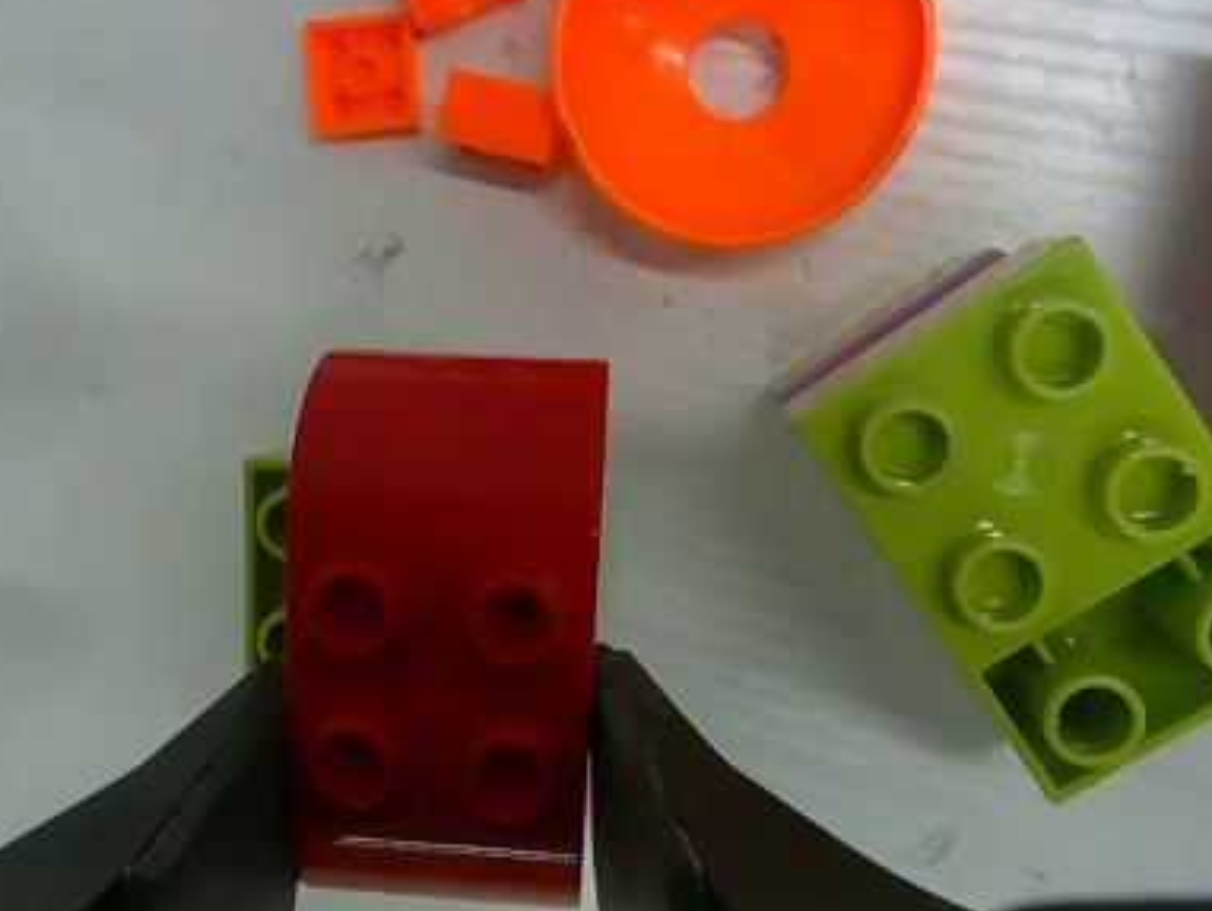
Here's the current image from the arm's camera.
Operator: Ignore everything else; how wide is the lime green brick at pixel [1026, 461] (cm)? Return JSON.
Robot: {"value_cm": 3}
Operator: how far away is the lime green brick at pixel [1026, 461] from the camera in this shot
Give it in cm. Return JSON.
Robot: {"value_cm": 12}
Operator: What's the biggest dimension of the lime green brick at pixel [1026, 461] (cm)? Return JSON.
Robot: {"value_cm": 5}
